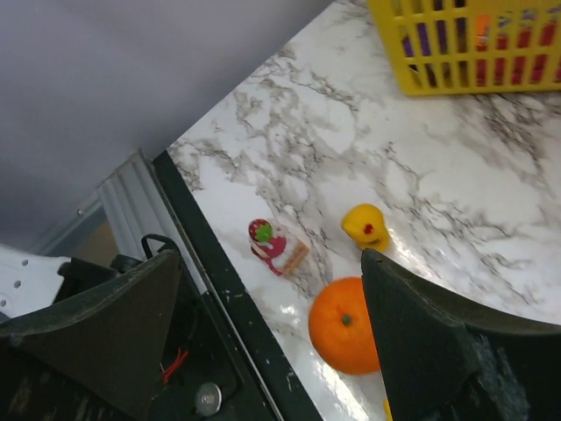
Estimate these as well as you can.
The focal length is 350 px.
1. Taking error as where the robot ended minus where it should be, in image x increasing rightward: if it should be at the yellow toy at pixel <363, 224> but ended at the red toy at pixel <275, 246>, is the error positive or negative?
Negative.
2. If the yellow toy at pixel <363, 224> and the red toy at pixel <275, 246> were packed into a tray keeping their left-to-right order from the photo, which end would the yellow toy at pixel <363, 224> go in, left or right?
Right.
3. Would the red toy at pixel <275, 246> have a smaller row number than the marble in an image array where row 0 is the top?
No.
